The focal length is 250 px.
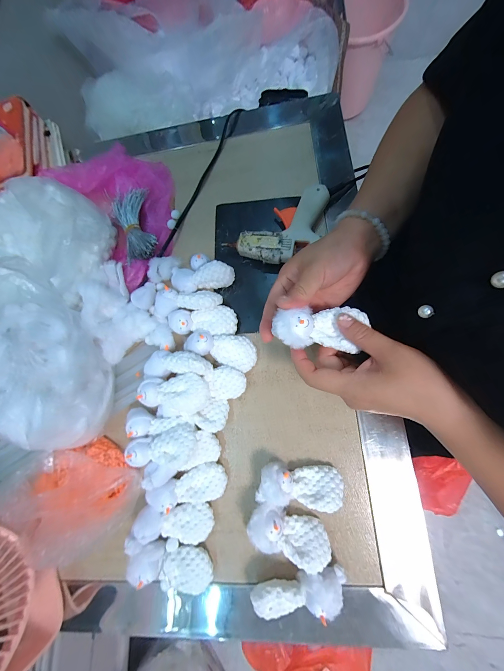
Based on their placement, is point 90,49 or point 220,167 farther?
point 90,49

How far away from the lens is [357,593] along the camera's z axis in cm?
25.2

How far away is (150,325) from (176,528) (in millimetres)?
233

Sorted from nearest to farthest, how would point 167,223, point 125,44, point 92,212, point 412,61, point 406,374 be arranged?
point 406,374
point 92,212
point 167,223
point 125,44
point 412,61

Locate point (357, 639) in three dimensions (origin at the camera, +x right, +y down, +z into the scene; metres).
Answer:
(0.103, 0.297, 0.243)

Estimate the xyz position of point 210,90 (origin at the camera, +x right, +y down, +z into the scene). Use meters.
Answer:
(-0.095, -0.564, 0.571)

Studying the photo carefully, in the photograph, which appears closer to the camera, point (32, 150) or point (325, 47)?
point (32, 150)

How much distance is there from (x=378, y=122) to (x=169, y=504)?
1.579 m

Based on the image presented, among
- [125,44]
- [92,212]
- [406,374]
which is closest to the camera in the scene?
[406,374]

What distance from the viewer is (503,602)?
758mm

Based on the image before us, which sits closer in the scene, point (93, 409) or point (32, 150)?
point (93, 409)

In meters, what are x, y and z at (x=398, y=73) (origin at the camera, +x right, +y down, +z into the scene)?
(0.648, -1.164, 1.101)

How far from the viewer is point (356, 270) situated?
24.2 centimetres

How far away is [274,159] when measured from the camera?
0.379 m

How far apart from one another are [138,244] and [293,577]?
0.434 m

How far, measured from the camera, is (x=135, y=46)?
49.9 centimetres

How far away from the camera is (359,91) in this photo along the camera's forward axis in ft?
3.384

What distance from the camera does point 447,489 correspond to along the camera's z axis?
0.749 m

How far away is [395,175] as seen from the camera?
0.803 feet

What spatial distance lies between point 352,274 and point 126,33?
27.02 inches

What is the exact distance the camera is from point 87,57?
20.91 inches

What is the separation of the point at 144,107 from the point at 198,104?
0.149m

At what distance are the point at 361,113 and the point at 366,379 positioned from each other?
1450 millimetres
